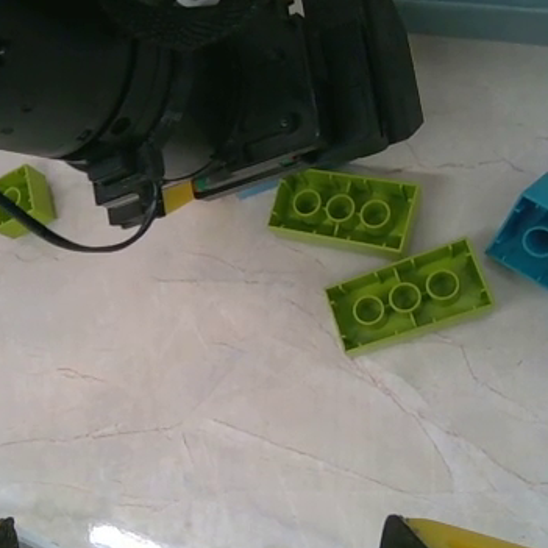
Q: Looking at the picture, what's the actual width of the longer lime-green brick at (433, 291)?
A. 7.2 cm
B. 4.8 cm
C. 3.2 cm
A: C
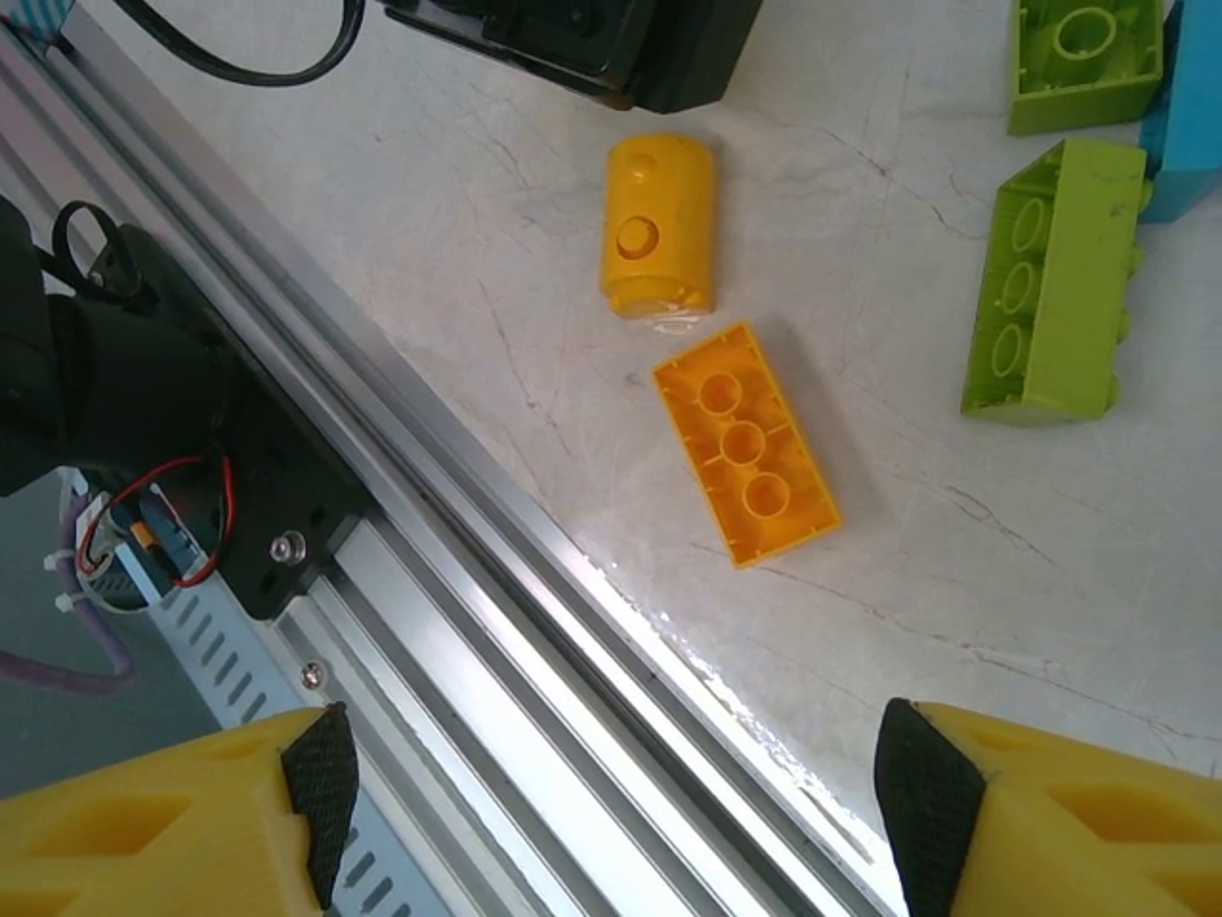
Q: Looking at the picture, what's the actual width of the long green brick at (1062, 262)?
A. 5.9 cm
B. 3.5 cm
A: B
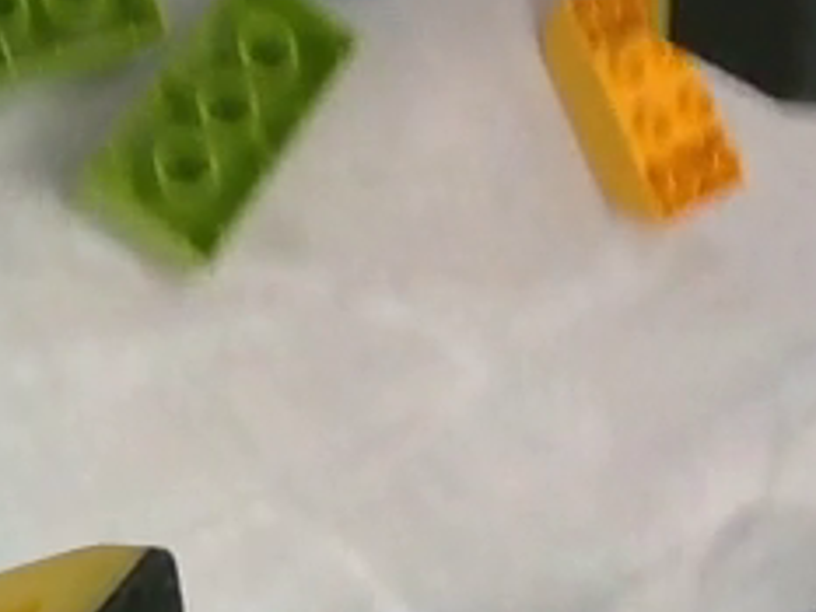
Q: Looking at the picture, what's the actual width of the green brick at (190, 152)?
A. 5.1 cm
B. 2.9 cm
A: B
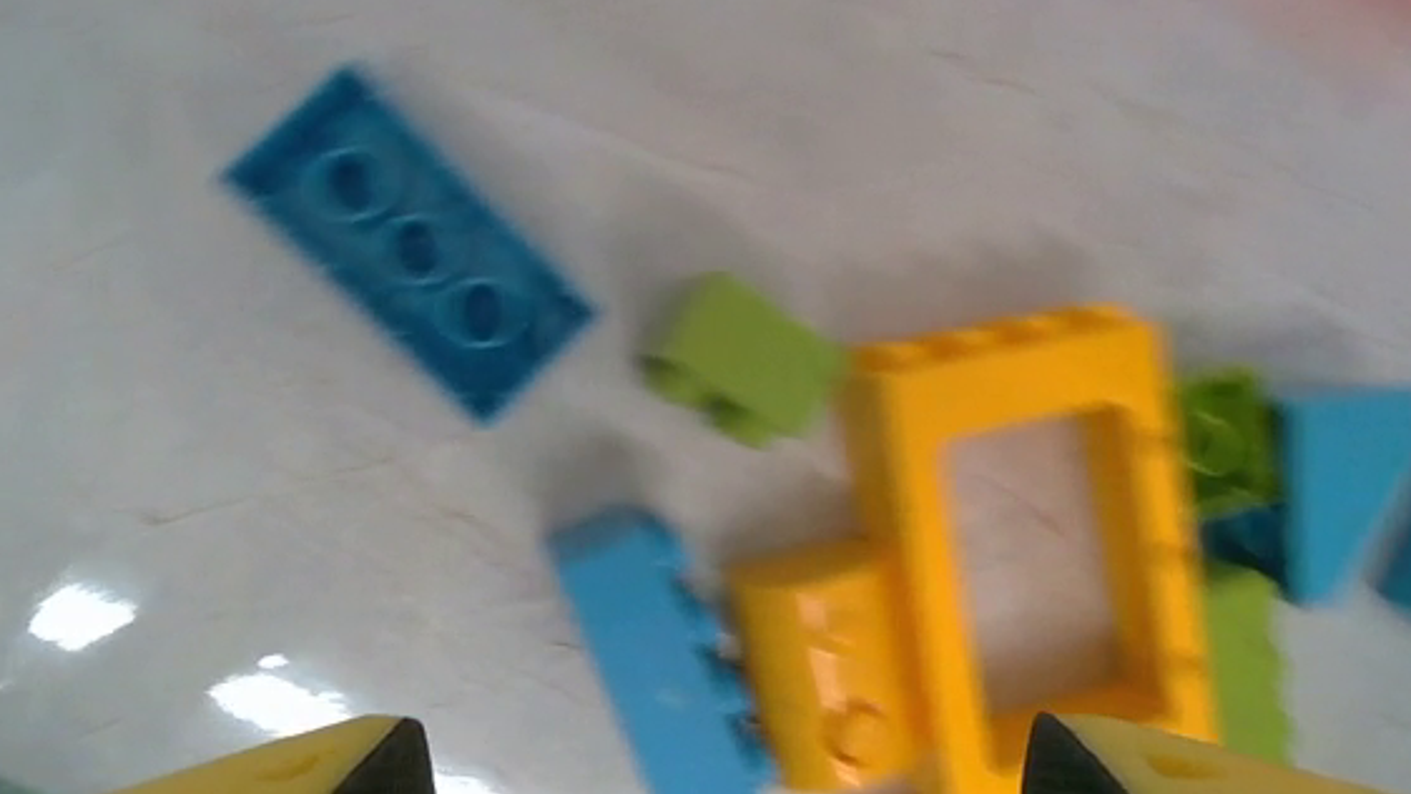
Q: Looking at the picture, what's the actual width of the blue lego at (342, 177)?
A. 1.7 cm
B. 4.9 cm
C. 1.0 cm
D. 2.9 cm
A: D
